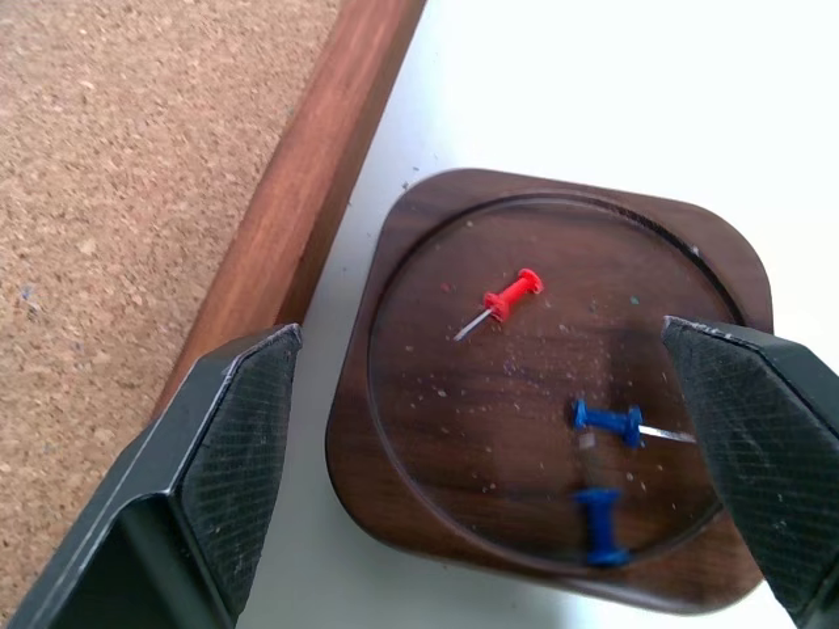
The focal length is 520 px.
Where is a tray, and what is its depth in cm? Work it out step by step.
Pixel: (405, 235)
Edges: (531, 576), (595, 187)
Apparent span = √((595 - 531)² + (576 - 187)²) = 394 px
Physical span ≈ 9.1 cm
Depth = focal length · physical span / apparent span = 520 · 9.1 / 394 = 12.0 cm
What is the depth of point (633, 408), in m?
0.109
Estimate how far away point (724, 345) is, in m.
0.083
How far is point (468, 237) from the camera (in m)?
0.125
